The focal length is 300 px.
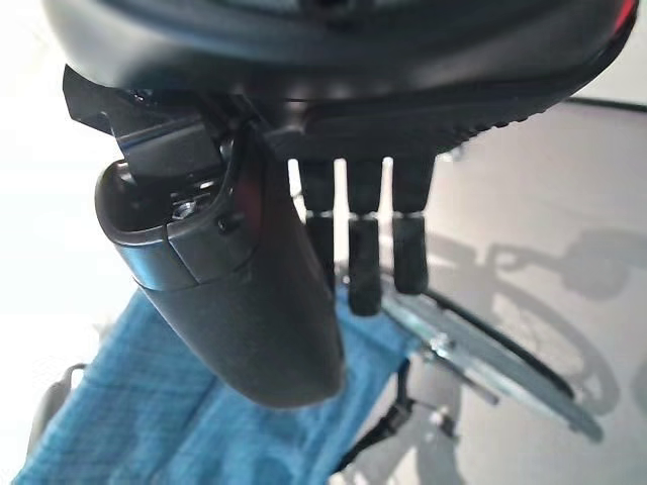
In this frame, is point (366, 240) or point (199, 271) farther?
point (366, 240)

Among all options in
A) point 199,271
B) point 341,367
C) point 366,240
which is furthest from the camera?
point 366,240

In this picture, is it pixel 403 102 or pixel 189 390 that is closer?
pixel 403 102

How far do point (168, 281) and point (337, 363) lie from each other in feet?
0.19

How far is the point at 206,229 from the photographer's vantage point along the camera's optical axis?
0.06m

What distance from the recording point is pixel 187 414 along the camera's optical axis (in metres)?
0.21

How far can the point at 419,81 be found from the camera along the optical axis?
0.05 metres

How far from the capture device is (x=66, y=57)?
49mm

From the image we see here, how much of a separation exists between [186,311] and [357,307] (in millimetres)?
88

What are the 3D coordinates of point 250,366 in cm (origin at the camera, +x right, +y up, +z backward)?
(-1.9, -3.0, -8.0)

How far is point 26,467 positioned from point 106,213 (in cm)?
21.9

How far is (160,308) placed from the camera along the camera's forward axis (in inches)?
2.71

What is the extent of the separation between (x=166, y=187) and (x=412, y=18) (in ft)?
0.17

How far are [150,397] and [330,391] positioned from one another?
0.17m

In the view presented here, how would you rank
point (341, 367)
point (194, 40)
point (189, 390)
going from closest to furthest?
point (194, 40)
point (341, 367)
point (189, 390)

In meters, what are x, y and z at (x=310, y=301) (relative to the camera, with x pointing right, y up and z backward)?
(-0.003, -0.013, -0.080)

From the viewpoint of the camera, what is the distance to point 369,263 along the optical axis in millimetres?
141

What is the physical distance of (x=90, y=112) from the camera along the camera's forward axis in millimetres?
56

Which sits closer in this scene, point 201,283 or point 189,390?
point 201,283

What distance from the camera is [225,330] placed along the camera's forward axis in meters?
0.07

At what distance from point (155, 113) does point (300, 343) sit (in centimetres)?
6.1

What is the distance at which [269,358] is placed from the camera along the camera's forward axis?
8.0cm

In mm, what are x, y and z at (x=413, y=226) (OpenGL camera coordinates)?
(42, 12, -137)
